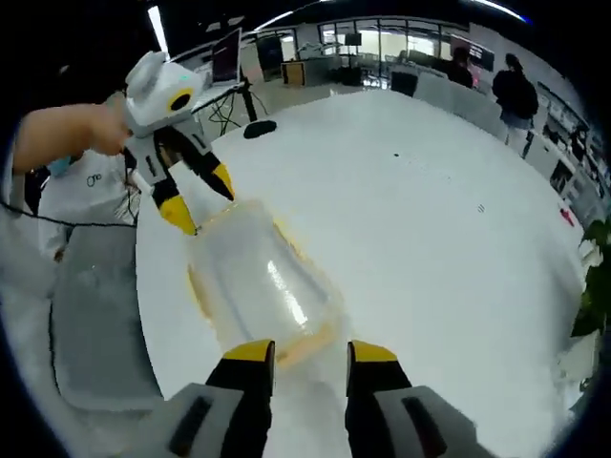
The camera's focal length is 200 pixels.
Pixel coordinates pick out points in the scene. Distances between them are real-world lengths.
- distance from the spot at pixel (154, 133) to the spot at pixel (257, 258): 21 cm
- distance from the spot at pixel (386, 156) to the spot at pixel (408, 248): 23 cm
- distance from the spot at pixel (228, 292) to the spot at pixel (454, 239): 34 cm
